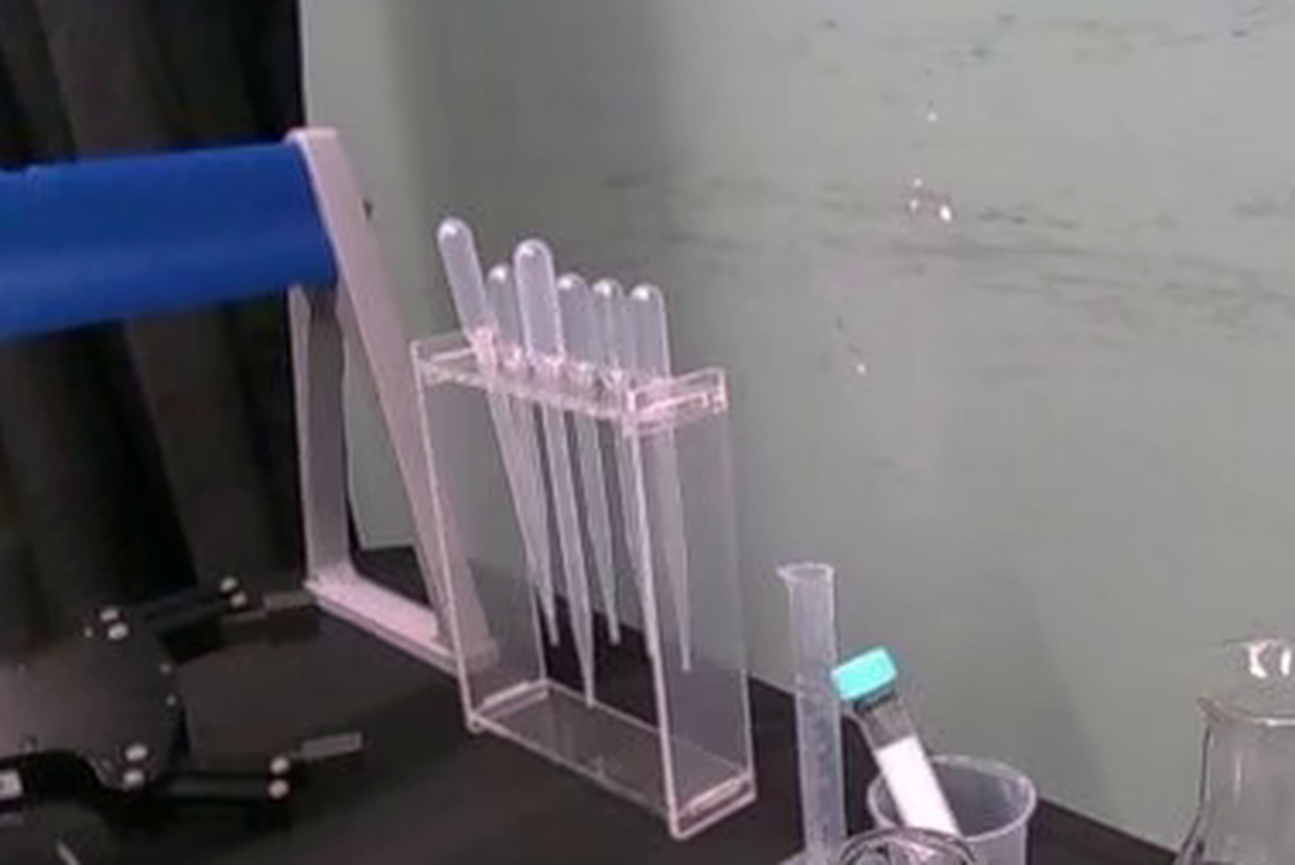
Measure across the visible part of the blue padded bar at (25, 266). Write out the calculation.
Physical span ≈ 6.8 cm
Edge pixels: (14, 174), (34, 333)
Span in the image = √((34 - 14)² + (333 - 174)²) = 160 px
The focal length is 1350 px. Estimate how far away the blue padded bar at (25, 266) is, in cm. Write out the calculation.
Depth = focal length × physical span / span in the image = 1350 × 6.8 / 160 = 57.4 cm
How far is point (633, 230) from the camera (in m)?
1.122
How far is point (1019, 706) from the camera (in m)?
0.961
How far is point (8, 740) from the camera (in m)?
0.414
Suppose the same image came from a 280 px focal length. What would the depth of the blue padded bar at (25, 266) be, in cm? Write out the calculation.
Depth = focal length × physical span / span in the image = 280 × 6.8 / 160 = 11.9 cm
